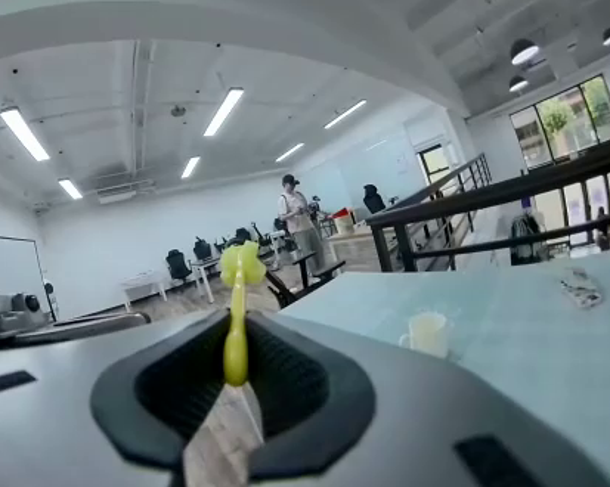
* **pixel x=74, y=219 farther than pixel x=423, y=198 by:** 1.48 meters.
* **pixel x=73, y=260 farther than pixel x=83, y=140 by:** 1.08 meters.
* **pixel x=49, y=264 farther than pixel x=310, y=52 by:** 1.60 meters.
* **lens-to-pixel x=83, y=74 distance:** 1.15 meters.
